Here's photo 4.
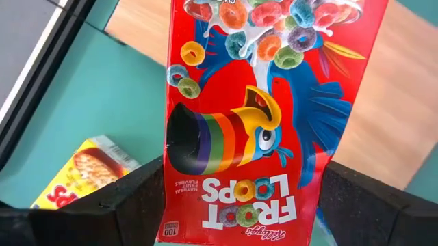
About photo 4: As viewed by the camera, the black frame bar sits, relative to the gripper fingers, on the left.
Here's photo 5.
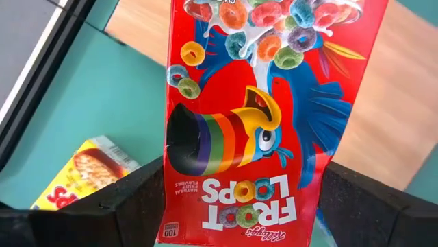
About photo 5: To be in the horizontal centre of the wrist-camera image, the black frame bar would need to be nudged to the right.
